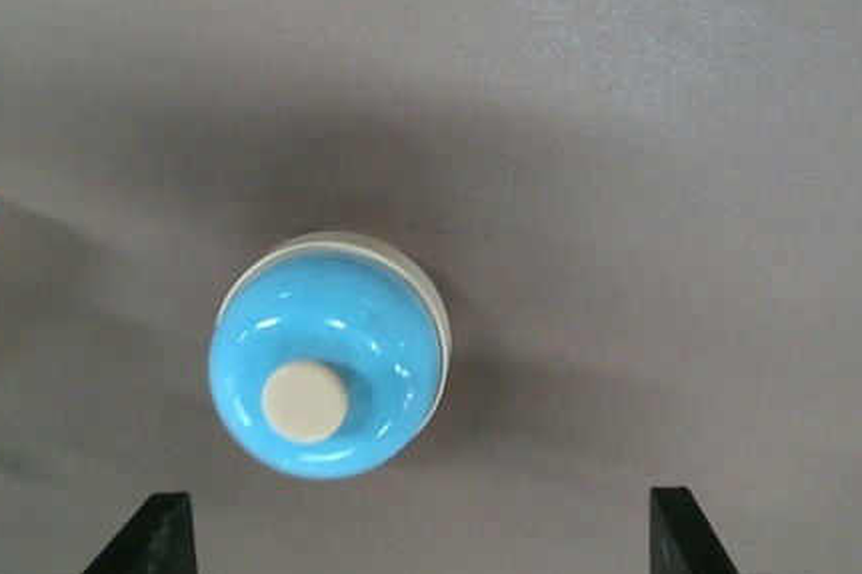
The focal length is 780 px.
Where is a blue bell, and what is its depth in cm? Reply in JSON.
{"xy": [329, 359], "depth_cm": 18.0}
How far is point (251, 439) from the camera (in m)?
0.19
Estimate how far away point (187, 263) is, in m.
0.21
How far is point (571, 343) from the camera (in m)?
0.22
